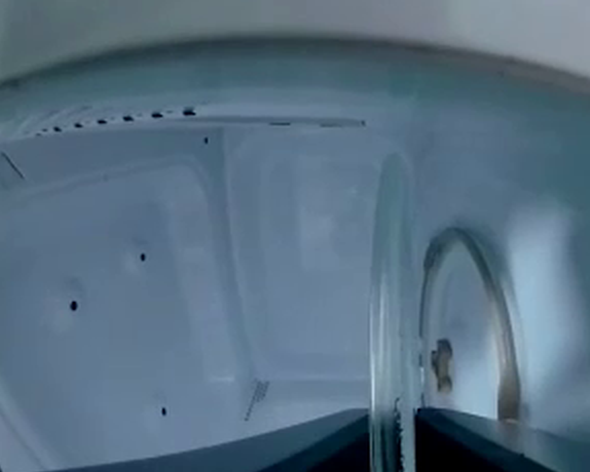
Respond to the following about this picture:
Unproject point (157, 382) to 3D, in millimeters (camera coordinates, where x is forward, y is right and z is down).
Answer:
(220, -105, 102)

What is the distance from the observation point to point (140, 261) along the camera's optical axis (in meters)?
0.215

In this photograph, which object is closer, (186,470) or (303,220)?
(186,470)

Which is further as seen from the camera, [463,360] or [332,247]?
[332,247]

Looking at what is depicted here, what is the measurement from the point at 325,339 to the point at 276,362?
65 millimetres

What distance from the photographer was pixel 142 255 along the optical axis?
221mm

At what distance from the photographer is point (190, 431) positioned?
23.9cm

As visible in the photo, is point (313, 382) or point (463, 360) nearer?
point (463, 360)

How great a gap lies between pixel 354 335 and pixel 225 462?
27.1 cm

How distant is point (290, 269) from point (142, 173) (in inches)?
6.06

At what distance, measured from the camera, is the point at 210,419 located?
26.8 centimetres

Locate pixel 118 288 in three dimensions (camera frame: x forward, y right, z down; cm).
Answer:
(19.4, -11.1, 3.0)

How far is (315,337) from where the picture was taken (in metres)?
0.330

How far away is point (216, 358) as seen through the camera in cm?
29.4

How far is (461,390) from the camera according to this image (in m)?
0.139

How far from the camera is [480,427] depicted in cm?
7.1

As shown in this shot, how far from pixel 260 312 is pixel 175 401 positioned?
4.74 inches

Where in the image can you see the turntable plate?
(389, 302)
